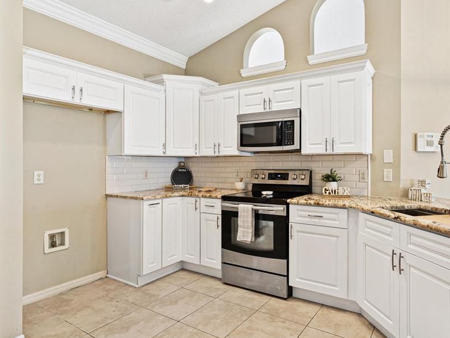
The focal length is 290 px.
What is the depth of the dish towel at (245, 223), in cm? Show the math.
Opposite edges: (246, 204), (245, 243)
Actual size ≈ 38.4 cm
Size in the image = √((246 − 245)² + (243 − 204)²) = 39 px
Depth = focal length × actual size ÷ size in the image = 290 × 38.4 ÷ 39 = 285.5 cm
